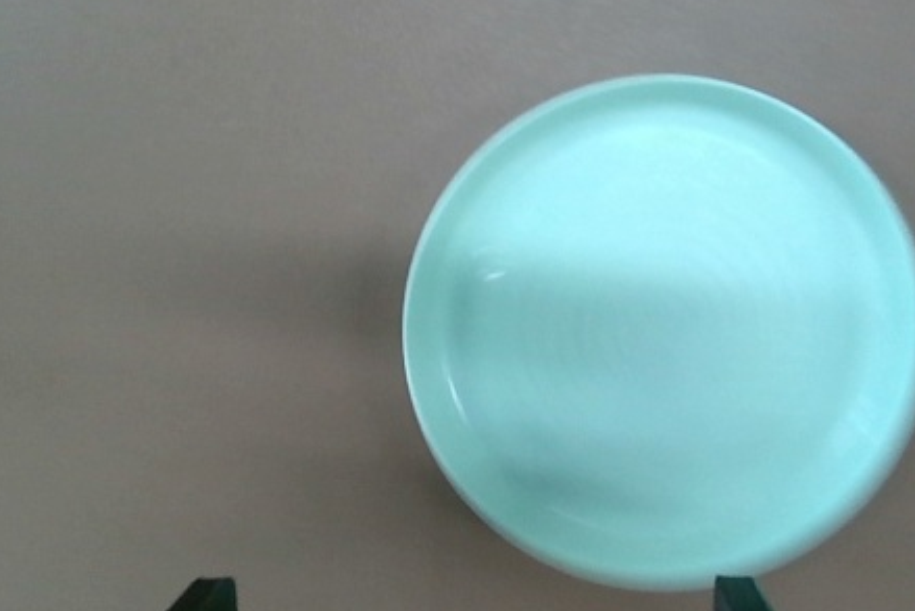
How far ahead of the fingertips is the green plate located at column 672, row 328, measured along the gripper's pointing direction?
In the gripper's forward direction, the gap from the tips to the green plate located at column 672, row 328 measures 13.8 cm.
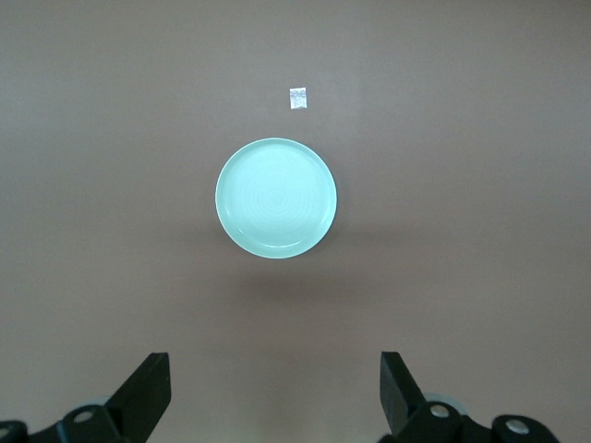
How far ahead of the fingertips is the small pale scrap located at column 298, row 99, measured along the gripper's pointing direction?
In the gripper's forward direction, the gap from the tips to the small pale scrap located at column 298, row 99 measures 38.3 cm.
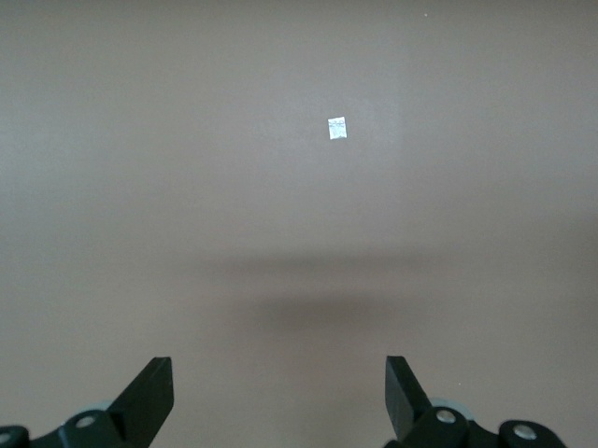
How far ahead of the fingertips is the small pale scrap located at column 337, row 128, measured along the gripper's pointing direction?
In the gripper's forward direction, the gap from the tips to the small pale scrap located at column 337, row 128 measures 37.7 cm.
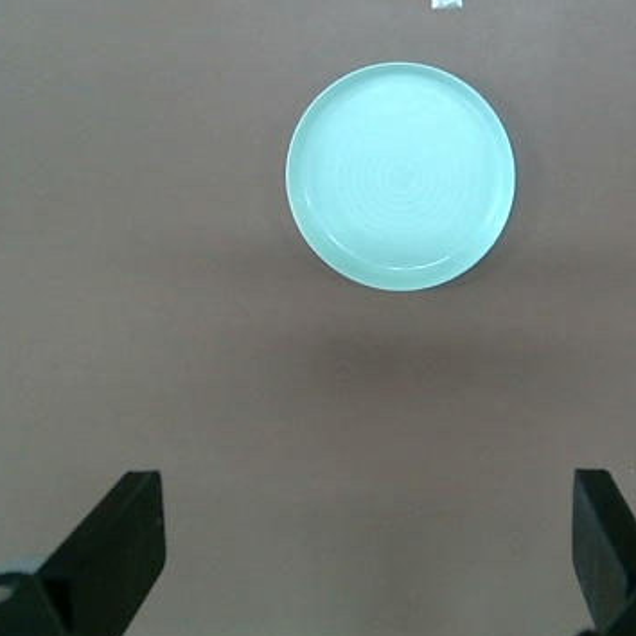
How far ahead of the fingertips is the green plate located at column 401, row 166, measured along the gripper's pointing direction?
In the gripper's forward direction, the gap from the tips to the green plate located at column 401, row 166 measures 41.1 cm.
